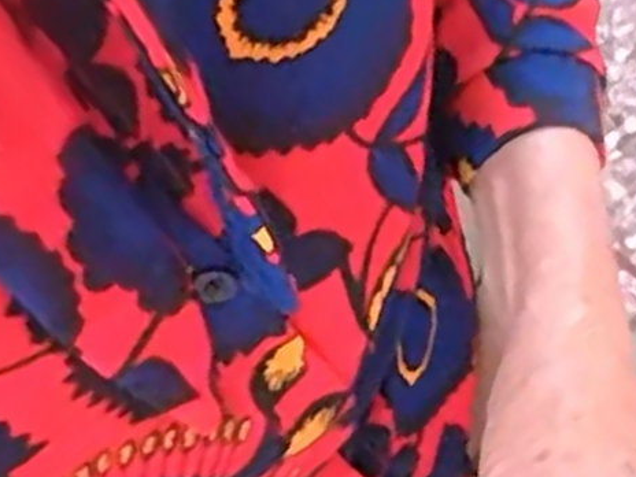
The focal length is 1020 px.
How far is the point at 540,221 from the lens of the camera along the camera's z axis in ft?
0.94

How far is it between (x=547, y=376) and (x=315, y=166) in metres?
0.08

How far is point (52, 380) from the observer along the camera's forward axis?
0.26 metres

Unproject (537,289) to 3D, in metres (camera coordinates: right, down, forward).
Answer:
(0.060, 0.014, 0.271)

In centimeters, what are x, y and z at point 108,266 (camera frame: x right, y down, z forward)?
(-4.8, 0.7, 25.7)

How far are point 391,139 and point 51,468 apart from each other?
0.12 m

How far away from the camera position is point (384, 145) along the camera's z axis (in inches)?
11.45

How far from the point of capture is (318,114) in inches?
10.72

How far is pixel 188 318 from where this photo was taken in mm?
279

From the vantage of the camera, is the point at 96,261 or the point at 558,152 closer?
the point at 96,261

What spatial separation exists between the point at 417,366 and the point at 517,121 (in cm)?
14.7

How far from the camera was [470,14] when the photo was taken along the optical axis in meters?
0.32

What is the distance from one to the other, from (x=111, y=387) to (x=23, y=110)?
0.258 feet

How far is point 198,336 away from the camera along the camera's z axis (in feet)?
0.93

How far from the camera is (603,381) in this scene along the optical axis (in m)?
0.25

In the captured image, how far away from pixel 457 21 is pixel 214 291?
11.5cm

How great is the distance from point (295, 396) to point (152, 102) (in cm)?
10.2

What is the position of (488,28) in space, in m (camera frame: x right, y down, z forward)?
(0.053, -0.065, 0.317)

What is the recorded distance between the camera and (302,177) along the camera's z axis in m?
0.28
